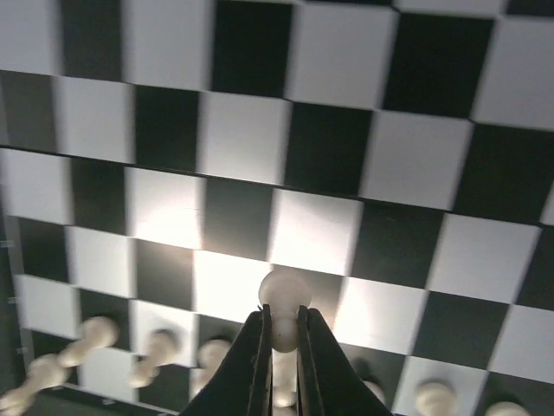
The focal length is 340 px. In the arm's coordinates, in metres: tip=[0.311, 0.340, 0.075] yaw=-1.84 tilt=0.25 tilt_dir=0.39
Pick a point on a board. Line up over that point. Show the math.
Board: pixel (235, 139)
Spot straight below the gripper: (283, 327)
Error right in the image: about -0.024 m
Error up in the image: about 0.049 m
Image right, in the arm's axes = (cos(yaw), sin(yaw)) = (cos(-1.84), sin(-1.84)) = (-0.266, -0.964)
Image up, in the arm's axes = (-sin(yaw), cos(yaw)) = (0.964, -0.266)
Move = error right * image right + error up * image up = -0.024 * (-0.266, -0.964) + 0.049 * (0.964, -0.266) = (0.054, 0.010) m
New position = tip + move = (0.311, 0.340) + (0.054, 0.010) = (0.365, 0.350) m
Distance to move = sqrt(0.054^2 + 0.010^2) = 0.055 m
Lined up before moving (within 0.02 m)? 0.055 >= 0.02, so no
